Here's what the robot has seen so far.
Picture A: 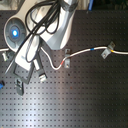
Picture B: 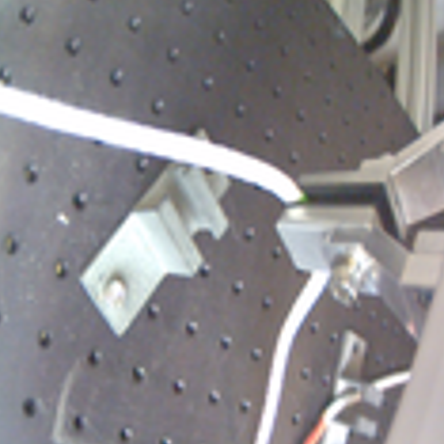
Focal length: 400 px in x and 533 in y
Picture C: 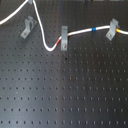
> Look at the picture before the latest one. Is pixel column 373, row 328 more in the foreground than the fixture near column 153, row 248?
No
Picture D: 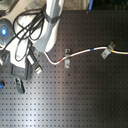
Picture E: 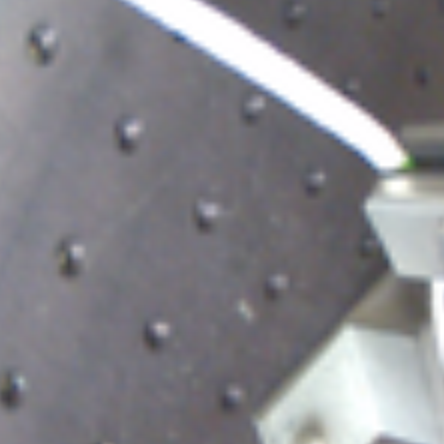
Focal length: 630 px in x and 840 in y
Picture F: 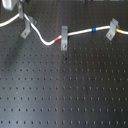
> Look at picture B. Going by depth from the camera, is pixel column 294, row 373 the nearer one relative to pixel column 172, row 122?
No
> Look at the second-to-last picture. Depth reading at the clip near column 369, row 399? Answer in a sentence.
From the look of it, the clip near column 369, row 399 is 17.8cm from the camera.
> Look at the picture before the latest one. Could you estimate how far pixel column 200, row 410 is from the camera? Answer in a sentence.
From the look of it, pixel column 200, row 410 is 15.0cm from the camera.
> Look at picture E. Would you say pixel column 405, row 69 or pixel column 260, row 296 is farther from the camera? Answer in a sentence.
Ranking pixel column 405, row 69 and pixel column 260, row 296 by depth, the farther comes out as pixel column 405, row 69.
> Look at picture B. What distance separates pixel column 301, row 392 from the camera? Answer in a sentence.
Relative to the camera, pixel column 301, row 392 sits at a depth of 26.2cm.
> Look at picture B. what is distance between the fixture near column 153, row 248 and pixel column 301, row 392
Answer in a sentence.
The actual distance between the fixture near column 153, row 248 and pixel column 301, row 392 is close to 13.7cm.
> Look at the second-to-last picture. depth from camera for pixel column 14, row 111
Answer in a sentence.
From where the picture was taken, pixel column 14, row 111 is about 12.5cm away.
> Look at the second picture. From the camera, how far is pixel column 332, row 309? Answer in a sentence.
Measured from the camera, pixel column 332, row 309 is 28.4cm away.
